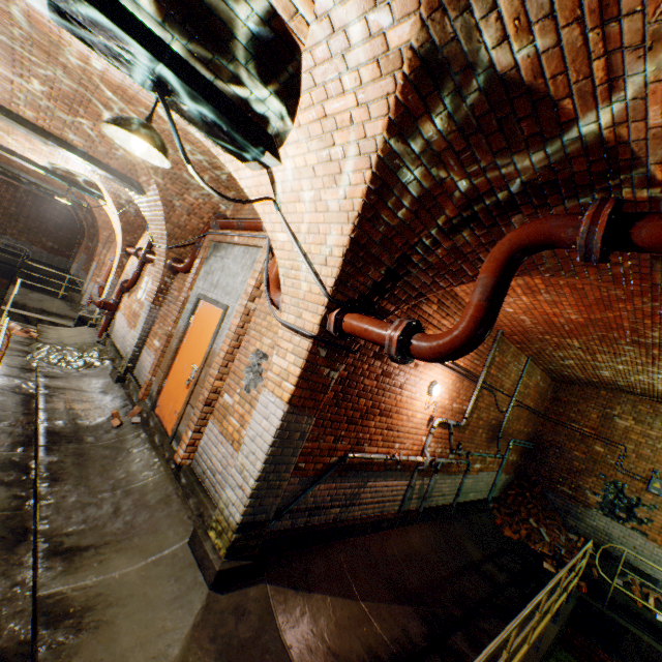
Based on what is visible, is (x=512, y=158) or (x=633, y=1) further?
(x=512, y=158)

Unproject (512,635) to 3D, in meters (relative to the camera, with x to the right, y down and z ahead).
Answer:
(1.69, 2.83, 3.07)

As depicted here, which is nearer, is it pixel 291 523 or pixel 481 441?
pixel 291 523

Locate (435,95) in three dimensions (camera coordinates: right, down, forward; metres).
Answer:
(0.59, -1.33, 1.87)

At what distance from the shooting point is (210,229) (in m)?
6.36

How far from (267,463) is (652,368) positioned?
714cm

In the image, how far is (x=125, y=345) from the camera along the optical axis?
8.28 metres

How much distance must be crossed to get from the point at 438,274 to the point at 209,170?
407cm

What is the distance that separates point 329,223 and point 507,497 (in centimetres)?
1017

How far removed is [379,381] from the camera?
4504mm

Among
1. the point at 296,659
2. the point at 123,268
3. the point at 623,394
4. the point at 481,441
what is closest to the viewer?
the point at 296,659

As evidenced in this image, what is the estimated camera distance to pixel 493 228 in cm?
288

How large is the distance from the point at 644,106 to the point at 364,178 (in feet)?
5.05

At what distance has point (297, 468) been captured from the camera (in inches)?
153

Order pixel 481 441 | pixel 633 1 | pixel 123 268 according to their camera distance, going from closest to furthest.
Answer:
1. pixel 633 1
2. pixel 481 441
3. pixel 123 268

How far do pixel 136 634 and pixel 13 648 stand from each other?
2.66 ft

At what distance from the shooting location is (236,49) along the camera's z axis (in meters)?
2.15

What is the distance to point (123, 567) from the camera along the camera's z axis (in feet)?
10.7

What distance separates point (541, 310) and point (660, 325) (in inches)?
52.3

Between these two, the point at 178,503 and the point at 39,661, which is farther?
the point at 178,503

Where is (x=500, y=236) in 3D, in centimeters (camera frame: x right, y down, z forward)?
(152, -85, 298)

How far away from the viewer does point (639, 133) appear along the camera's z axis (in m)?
1.89

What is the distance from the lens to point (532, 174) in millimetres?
2330
